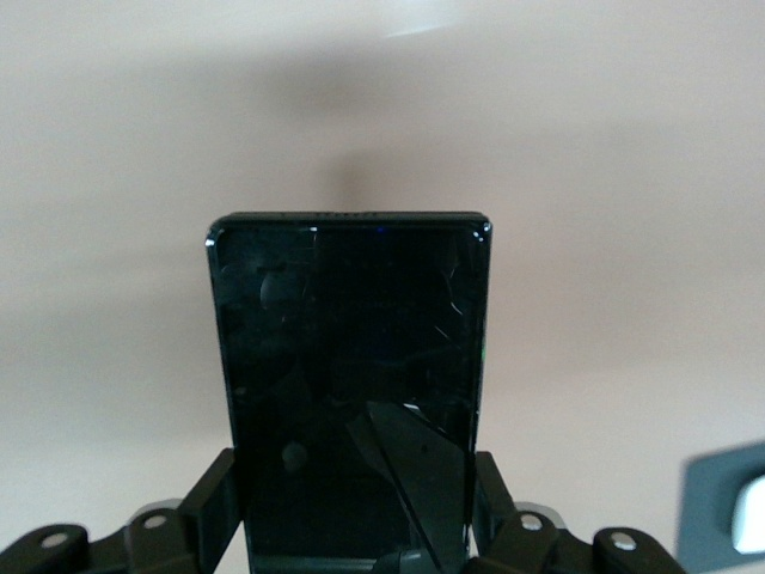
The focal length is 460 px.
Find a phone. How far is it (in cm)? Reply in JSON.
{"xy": [352, 313], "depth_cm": 11.9}
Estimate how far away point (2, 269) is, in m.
0.25
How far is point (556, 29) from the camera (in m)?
0.21
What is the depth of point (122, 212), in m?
0.24
